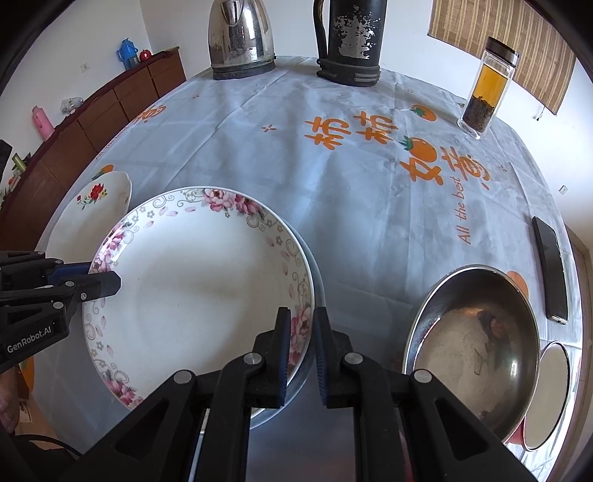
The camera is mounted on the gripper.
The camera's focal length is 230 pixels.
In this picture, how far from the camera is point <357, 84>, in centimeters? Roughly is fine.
35 centimeters.
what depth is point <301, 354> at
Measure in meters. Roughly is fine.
0.11 meters from the camera.
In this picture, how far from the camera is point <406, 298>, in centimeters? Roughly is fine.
It's about 17 centimeters away.
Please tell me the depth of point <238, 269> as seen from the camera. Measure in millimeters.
Approximately 159 millimeters.
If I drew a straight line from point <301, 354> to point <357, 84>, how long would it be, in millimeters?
Best guess: 471 millimeters.
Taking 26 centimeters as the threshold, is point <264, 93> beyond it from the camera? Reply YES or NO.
YES.
